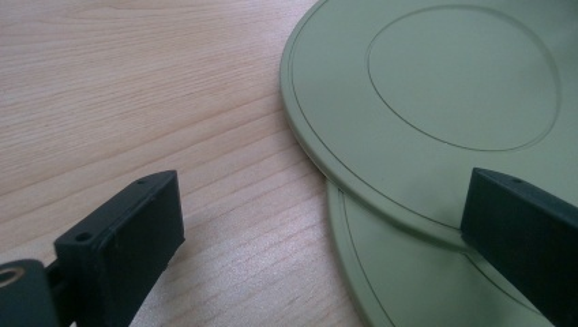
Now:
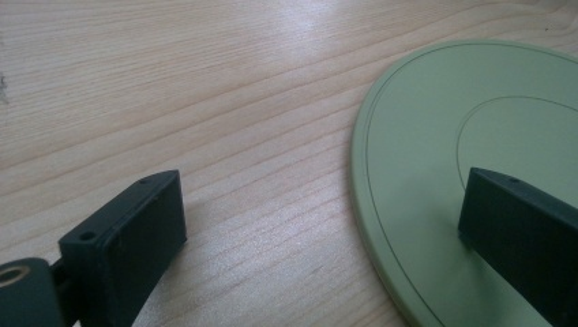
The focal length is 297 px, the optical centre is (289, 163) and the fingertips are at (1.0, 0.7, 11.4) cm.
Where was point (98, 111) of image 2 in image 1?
[77, 141]
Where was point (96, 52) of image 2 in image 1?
[77, 82]
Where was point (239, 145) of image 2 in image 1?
[217, 172]
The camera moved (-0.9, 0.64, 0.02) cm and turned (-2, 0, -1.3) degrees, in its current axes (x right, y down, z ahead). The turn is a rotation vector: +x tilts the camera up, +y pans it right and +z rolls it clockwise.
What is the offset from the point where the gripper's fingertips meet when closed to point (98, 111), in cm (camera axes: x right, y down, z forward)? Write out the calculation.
In image 1: (77, 141)
Lens distortion: small
With the camera's turn undone = (77, 141) rotated by (2, 0, 1.3) degrees = (77, 126)
Shift in x = 77 - 98 = -21 px
Pixels from centre = 77 - 289 = -212 px
Depth = (focal length * move right - pixels from centre * move ahead) / shift = (297 * (-0.9) - (-212) * 0.02) / (-21) = (-267.3 - (-4.24)) / (-21) = -263.06 / (-21) = 12.5 cm
Right of the camera = (x - centre x) * depth / focal length = (98 - 289) * 12.5 / 297 = -8.0 cm
Down from the camera = (y - centre y) * depth / focal length = (111 - 163) * 12.5 / 297 = -2.2 cm
Offset = (right, down, depth) - fingertips = (-8.0, -2.2, 12.5) - (1.0, 0.7, 11.4) = (-9.0, -2.9, 1.1) cm
Between the fingers? no
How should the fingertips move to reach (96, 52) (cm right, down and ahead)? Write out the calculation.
In image 1: (77, 82)
Lens distortion: small
With the camera's turn undone = (77, 82) rotated by (2, 0, 1.3) degrees = (77, 66)
Shift in x = 77 - 96 = -19 px
Pixels from centre = 77 - 289 = -212 px
Depth = (focal length * move right - pixels from centre * move ahead) / shift = (297 * (-0.9) - (-212) * 0.02) / (-19) = (-267.3 - (-4.24)) / (-19) = -263.06 / (-19) = 13.8 cm
Right of the camera = (x - centre x) * depth / focal length = (96 - 289) * 13.8 / 297 = -9.0 cm
Down from the camera = (y - centre y) * depth / focal length = (52 - 163) * 13.8 / 297 = -5.2 cm
Offset = (right, down, depth) - fingertips = (-9.0, -5.2, 13.8) - (1.0, 0.7, 11.4) = (-10.0, -5.9, 2.4) cm
Between the fingers? no
